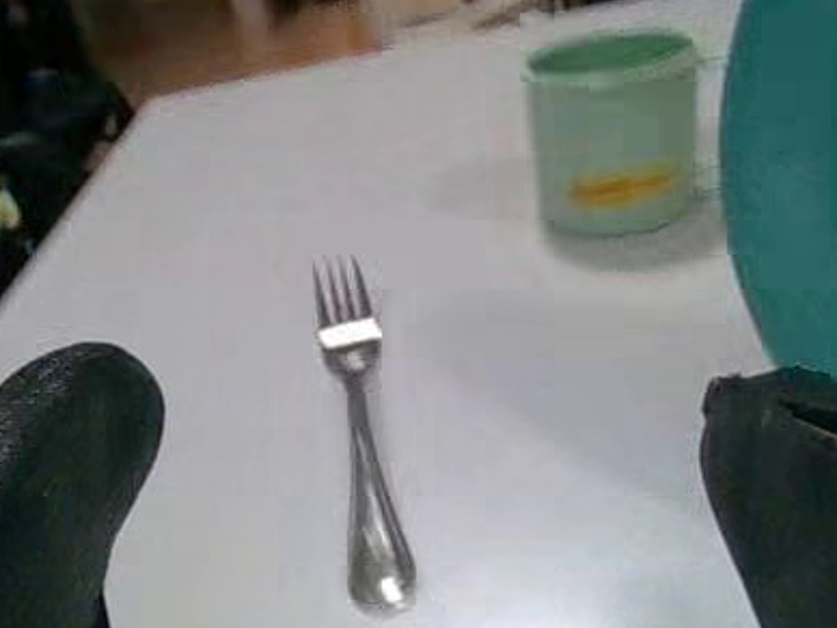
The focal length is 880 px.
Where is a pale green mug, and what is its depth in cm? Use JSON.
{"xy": [611, 130], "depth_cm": 39.3}
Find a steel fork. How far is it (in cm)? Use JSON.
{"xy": [363, 456], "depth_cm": 32.5}
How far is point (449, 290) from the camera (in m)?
0.412
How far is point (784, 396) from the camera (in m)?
0.087
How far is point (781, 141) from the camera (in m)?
0.202
